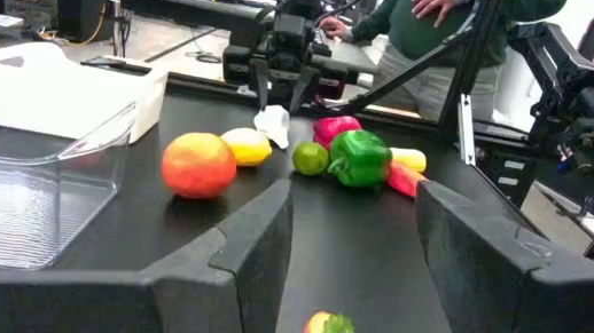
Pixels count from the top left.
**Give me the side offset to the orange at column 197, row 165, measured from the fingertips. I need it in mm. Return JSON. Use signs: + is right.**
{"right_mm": -135}

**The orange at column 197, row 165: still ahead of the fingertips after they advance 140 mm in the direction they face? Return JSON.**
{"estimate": true}

